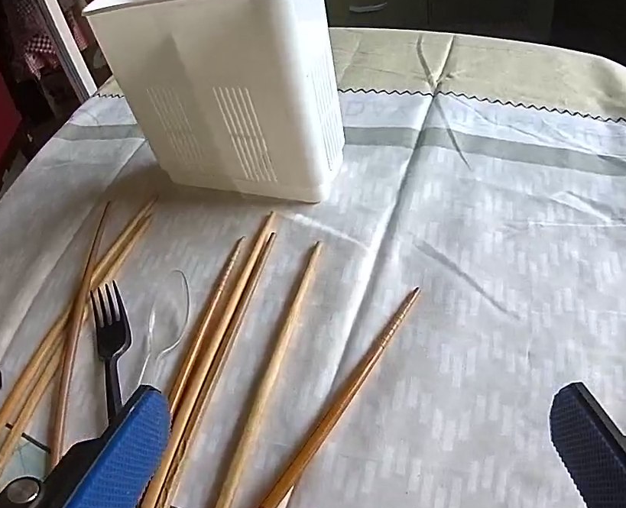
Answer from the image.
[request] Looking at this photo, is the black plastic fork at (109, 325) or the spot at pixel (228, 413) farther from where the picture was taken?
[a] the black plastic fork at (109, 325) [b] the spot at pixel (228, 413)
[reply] a
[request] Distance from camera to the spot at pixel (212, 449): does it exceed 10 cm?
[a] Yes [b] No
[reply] a
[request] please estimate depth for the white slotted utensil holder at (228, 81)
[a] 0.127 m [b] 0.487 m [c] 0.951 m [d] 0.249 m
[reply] d
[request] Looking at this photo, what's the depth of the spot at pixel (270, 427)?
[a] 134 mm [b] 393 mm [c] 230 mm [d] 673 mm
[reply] c
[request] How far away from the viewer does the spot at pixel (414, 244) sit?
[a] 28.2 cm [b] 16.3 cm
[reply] a
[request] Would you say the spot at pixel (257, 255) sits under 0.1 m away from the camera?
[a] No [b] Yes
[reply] a
